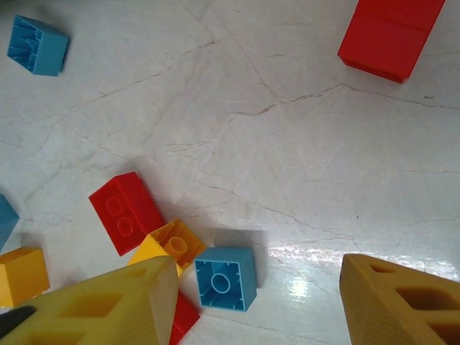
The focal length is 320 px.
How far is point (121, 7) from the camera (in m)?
0.216
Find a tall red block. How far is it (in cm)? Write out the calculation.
Location: (394, 21)
Edges: (358, 1), (430, 31)
Apparent size = sqrt((430 - 358)^2 + (31 - 1)^2) = 78 px
Physical size: about 3.2 cm
Distance from the camera = focal length * physical size / apparent size = 320 * 3.2 / 78 = 13.1 cm
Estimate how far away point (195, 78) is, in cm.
20.2
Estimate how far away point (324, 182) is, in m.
0.179
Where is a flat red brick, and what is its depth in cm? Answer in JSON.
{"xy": [124, 211], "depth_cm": 21.2}
